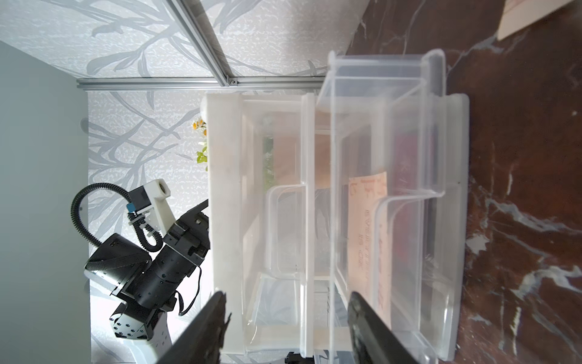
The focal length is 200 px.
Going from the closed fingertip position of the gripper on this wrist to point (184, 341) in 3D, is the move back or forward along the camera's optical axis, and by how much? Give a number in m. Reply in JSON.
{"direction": "back", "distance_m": 0.029}

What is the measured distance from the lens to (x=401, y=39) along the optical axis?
0.918ft

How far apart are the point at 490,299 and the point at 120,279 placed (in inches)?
17.43

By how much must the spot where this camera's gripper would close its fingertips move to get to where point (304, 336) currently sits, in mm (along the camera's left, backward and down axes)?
(-18, -94, 81)

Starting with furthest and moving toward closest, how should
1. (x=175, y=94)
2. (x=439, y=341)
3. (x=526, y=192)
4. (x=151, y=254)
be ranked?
(x=175, y=94), (x=151, y=254), (x=439, y=341), (x=526, y=192)

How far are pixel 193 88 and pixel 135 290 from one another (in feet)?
2.204

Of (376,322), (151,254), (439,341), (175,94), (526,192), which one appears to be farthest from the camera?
(175,94)

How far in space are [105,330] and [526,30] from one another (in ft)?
4.136

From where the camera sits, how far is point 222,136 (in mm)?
190

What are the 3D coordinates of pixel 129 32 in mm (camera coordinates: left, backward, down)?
(402, -529, -366)

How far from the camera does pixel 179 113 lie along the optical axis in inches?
30.85

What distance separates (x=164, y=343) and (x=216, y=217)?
354 mm

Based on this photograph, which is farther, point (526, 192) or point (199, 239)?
point (199, 239)

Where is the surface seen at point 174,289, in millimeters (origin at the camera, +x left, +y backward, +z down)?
(183, -340, 165)

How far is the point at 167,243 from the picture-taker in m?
0.299

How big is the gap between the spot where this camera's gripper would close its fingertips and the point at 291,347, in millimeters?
141

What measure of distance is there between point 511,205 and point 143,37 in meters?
0.773

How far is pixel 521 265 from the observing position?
13.7 centimetres

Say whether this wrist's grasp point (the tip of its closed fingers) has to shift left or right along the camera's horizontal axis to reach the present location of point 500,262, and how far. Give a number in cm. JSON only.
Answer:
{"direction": "right", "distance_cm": 15.9}

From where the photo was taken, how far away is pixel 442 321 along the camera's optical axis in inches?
7.90

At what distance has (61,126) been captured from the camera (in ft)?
2.304

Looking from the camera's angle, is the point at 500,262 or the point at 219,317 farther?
the point at 500,262

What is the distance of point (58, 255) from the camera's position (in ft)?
2.279

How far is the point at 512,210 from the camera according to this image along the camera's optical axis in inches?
5.61

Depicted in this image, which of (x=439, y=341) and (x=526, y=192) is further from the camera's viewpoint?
(x=439, y=341)

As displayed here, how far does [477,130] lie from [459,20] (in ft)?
0.327

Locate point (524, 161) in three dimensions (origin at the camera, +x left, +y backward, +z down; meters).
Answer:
(-0.159, -0.135, -0.013)
